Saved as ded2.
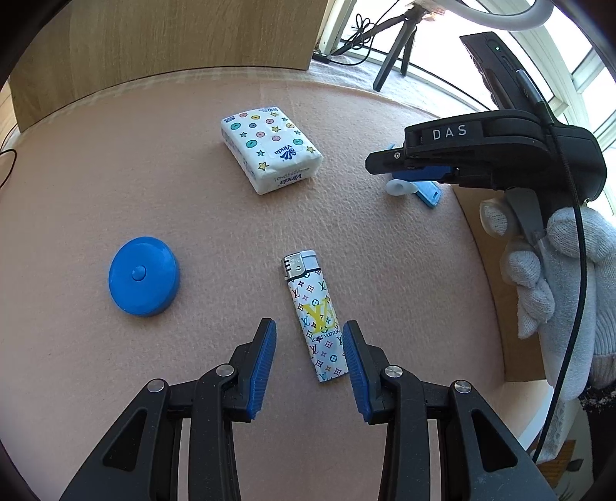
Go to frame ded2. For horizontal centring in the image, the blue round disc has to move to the right.
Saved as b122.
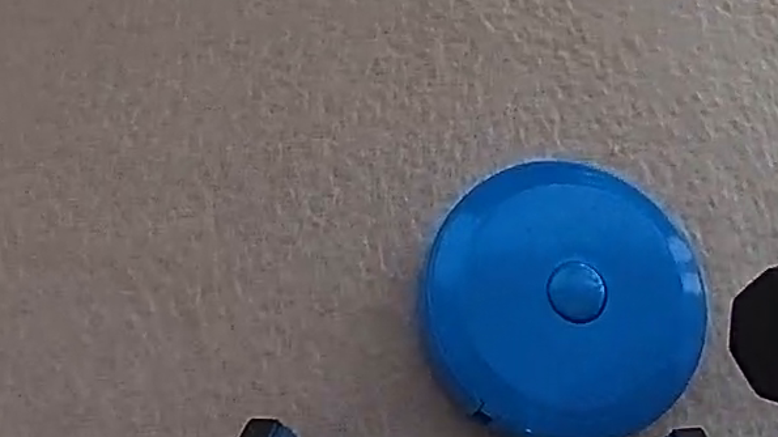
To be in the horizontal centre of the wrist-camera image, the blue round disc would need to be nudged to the left.
